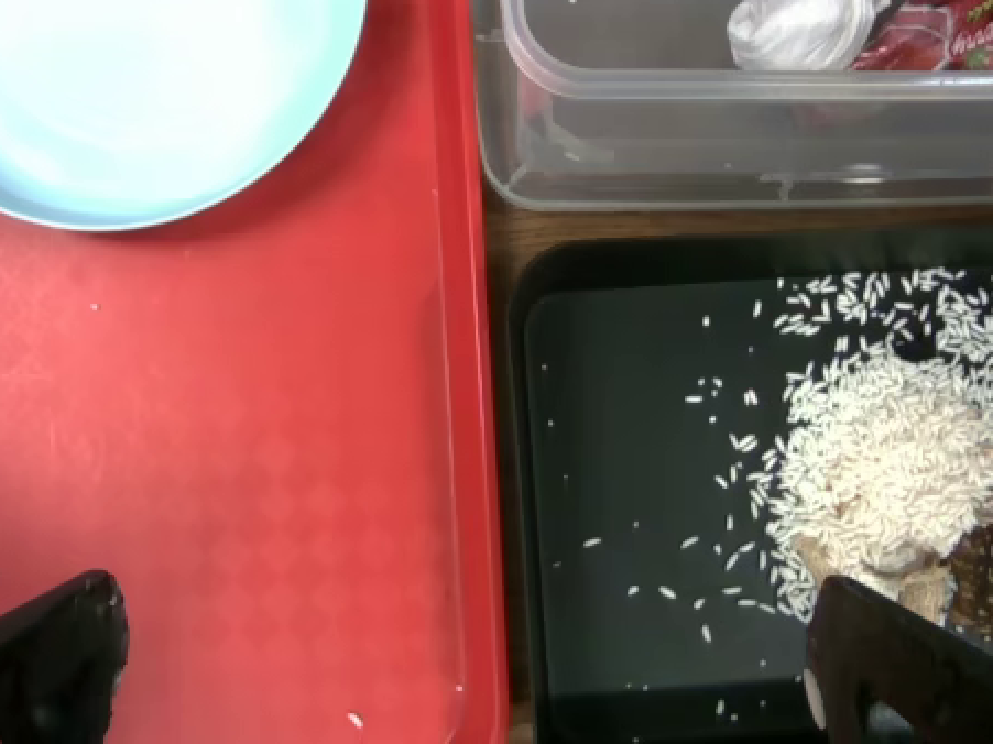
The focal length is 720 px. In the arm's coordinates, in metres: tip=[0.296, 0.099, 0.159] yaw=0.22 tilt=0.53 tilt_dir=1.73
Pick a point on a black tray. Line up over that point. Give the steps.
Black tray: at (617, 395)
Spot straight below the gripper: (452, 487)
Offset right in the picture ≈ 0.060 m
Offset up in the picture ≈ 0.034 m
Picture right, in the arm's axes = (cos(yaw), sin(yaw)) = (cos(0.22), sin(0.22)) = (0.976, 0.218)
Picture up, in the arm's axes = (-sin(yaw), cos(yaw)) = (-0.218, 0.976)
Move = offset right × picture right + offset up × picture up = 0.060 × (0.976, 0.218) + 0.034 × (-0.218, 0.976) = (0.051, 0.046) m
Goal = tip + move = (0.296, 0.099) + (0.051, 0.046) = (0.347, 0.145) m
Distance to move = √(0.051² + 0.046²) = 0.069 m
Lined up already (within 0.02 m)? 0.069 ≥ 0.02, so no
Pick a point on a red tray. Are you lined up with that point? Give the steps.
Red tray: at (212, 458)
Spot straight below the gripper: (452, 487)
Offset right in the picture ≈ -0.087 m
Offset up in the picture ≈ 0.009 m
Picture right, in the arm's axes = (cos(yaw), sin(yaw)) = (cos(0.22), sin(0.22)) = (0.976, 0.218)
Picture up, in the arm's axes = (-sin(yaw), cos(yaw)) = (-0.218, 0.976)
Move = offset right × picture right + offset up × picture up = -0.087 × (0.976, 0.218) + 0.009 × (-0.218, 0.976) = (-0.087, -0.010) m
Goal = tip + move = (0.296, 0.099) + (-0.087, -0.010) = (0.209, 0.089) m
Distance to move = √((-0.087)² + (-0.010)²) = 0.088 m
Lined up (within 0.02 m)? 0.088 ≥ 0.02, so no
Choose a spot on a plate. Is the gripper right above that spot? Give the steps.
Plate: at (111, 62)
Spot straight below the gripper: (452, 487)
Offset right in the picture ≈ -0.133 m
Offset up in the picture ≈ 0.159 m
Picture right, in the arm's axes = (cos(yaw), sin(yaw)) = (cos(0.22), sin(0.22)) = (0.976, 0.218)
Picture up, in the arm's axes = (-sin(yaw), cos(yaw)) = (-0.218, 0.976)
Move = offset right × picture right + offset up × picture up = -0.133 × (0.976, 0.218) + 0.159 × (-0.218, 0.976) = (-0.164, 0.126) m
Goal = tip + move = (0.296, 0.099) + (-0.164, 0.126) = (0.132, 0.225) m
Distance to move = √((-0.164)² + 0.126²) = 0.207 m
Lined up (within 0.02 m)? 0.207 ≥ 0.02, so no
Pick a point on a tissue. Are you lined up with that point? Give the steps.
Tissue: at (804, 20)
Spot straight below the gripper: (452, 487)
Offset right in the picture ≈ 0.118 m
Offset up in the picture ≈ 0.160 m
Picture right, in the arm's axes = (cos(yaw), sin(yaw)) = (cos(0.22), sin(0.22)) = (0.976, 0.218)
Picture up, in the arm's axes = (-sin(yaw), cos(yaw)) = (-0.218, 0.976)
Move = offset right × picture right + offset up × picture up = 0.118 × (0.976, 0.218) + 0.160 × (-0.218, 0.976) = (0.080, 0.182) m
Goal = tip + move = (0.296, 0.099) + (0.080, 0.182) = (0.376, 0.281) m
Distance to move = √(0.080² + 0.182²) = 0.199 m
Lined up (within 0.02 m)? 0.199 ≥ 0.02, so no
